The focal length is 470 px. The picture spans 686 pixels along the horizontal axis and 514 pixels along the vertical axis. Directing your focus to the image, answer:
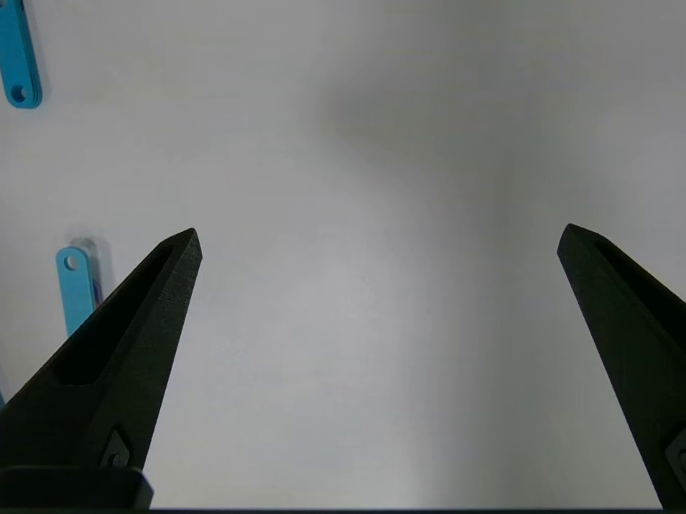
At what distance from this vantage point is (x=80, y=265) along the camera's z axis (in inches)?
11.22

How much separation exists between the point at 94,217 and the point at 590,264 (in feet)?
0.920

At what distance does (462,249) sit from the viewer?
0.884 ft

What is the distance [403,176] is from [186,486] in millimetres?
255

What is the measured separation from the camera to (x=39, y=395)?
0.239ft

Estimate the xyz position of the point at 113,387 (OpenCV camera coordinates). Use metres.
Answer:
(-0.038, 0.022, 0.077)

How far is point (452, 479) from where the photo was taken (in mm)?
296

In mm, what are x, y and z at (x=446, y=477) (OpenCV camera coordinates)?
(66, 141, 296)

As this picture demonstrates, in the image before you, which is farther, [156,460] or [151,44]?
[156,460]

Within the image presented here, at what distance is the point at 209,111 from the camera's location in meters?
0.270

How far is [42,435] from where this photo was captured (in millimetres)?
67

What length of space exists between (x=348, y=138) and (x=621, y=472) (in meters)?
0.261

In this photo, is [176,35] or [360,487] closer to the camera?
[176,35]

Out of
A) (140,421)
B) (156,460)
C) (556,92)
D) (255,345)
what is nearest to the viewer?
(140,421)

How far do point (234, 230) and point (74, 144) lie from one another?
0.361ft

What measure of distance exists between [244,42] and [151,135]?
77 mm

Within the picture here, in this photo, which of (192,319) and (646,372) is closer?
(646,372)

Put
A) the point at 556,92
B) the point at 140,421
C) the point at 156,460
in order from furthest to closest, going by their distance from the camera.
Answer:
the point at 156,460 → the point at 556,92 → the point at 140,421

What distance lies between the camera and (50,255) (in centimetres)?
29.9

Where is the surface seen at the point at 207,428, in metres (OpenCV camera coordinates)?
(-0.090, 0.115, 0.309)

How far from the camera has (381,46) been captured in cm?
25.4

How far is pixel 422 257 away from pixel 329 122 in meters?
0.094

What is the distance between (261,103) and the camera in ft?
0.872
